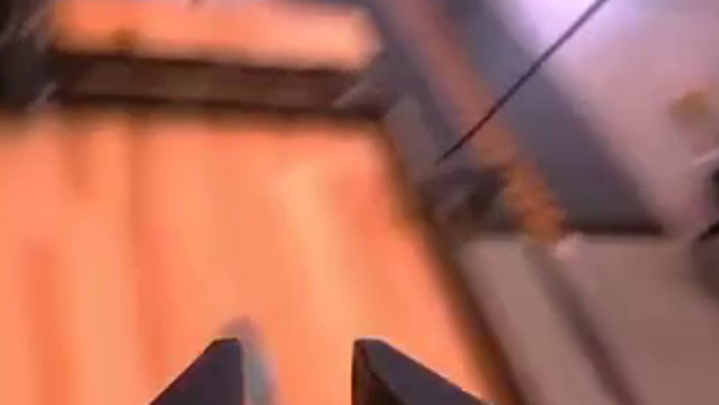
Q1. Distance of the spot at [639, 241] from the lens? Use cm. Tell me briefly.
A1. Estimated at 229 centimeters.

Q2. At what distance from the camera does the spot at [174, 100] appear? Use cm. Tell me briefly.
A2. 64 centimeters.

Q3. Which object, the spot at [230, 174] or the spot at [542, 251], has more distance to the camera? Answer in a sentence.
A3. I'd go with the spot at [542, 251].

